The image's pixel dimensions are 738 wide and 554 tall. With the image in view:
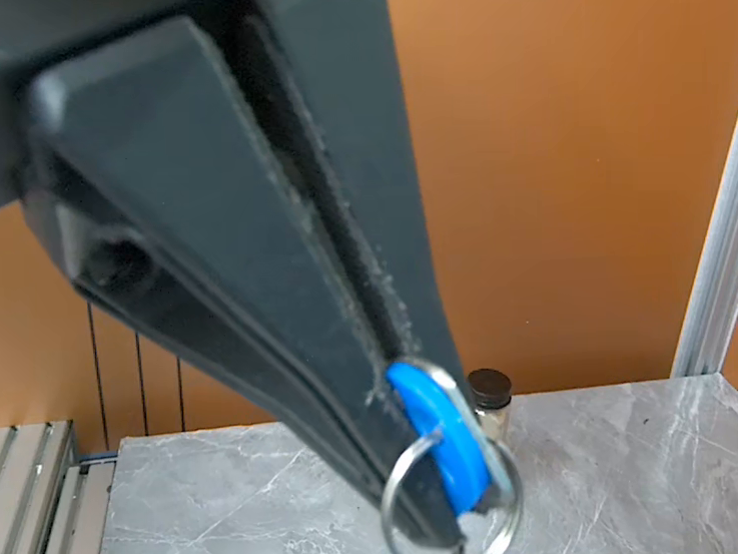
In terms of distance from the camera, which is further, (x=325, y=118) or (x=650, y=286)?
(x=650, y=286)

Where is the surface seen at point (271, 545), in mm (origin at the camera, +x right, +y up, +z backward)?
(-76, -208, -581)

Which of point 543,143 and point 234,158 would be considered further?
point 543,143

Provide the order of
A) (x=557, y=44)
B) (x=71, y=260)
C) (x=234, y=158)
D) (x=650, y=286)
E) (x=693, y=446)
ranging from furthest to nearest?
(x=650, y=286) → (x=693, y=446) → (x=557, y=44) → (x=71, y=260) → (x=234, y=158)

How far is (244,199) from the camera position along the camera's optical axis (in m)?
0.091

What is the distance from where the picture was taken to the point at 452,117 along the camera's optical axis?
651mm

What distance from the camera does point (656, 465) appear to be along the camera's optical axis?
67.3 cm

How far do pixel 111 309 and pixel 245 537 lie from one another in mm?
506

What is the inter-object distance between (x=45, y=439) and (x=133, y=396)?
0.082 meters

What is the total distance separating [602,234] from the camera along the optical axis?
2.423 feet

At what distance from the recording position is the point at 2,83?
0.270 feet

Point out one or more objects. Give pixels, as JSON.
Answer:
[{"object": "split ring", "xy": [455, 511]}, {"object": "keyring", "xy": [465, 450]}]

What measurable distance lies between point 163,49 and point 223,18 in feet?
0.045

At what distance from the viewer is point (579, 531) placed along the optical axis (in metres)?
0.595

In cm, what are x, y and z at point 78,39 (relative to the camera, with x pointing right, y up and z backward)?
(-3.4, 2.6, -8.4)

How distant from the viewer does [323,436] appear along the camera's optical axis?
107 mm

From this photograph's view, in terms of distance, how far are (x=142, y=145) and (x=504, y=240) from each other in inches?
25.87

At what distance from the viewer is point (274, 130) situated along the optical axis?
10.1cm
